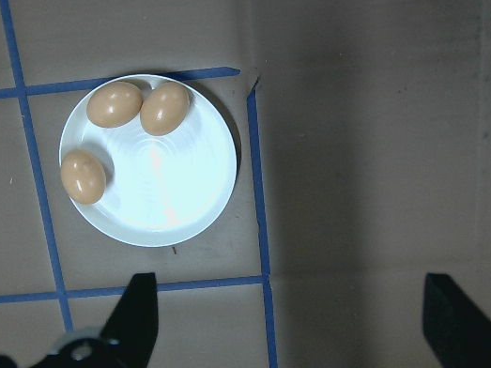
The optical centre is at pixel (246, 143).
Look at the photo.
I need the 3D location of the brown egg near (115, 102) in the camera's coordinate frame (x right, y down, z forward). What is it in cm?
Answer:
(-12.4, -3.8, 41.2)
